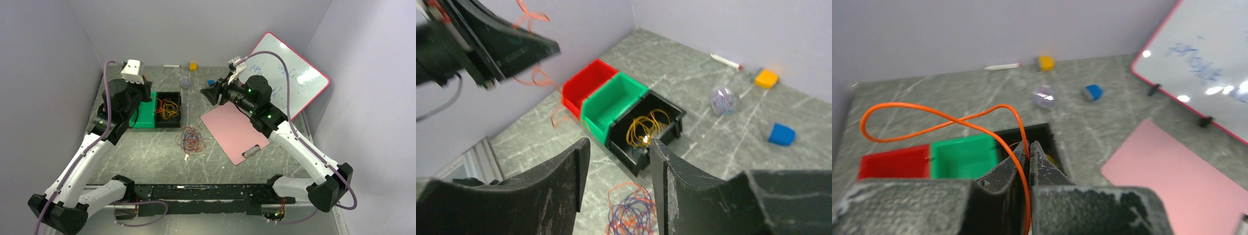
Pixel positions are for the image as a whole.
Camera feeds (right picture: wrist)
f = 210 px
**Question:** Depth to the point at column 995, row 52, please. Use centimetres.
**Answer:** 59.3 centimetres

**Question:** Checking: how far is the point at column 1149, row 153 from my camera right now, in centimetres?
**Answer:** 52.0 centimetres

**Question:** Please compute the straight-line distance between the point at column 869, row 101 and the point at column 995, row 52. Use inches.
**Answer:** 13.8 inches

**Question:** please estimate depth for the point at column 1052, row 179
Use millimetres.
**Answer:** 79 millimetres

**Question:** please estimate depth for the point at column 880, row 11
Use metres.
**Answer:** 0.446 metres

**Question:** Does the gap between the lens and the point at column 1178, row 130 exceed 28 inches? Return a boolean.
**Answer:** false

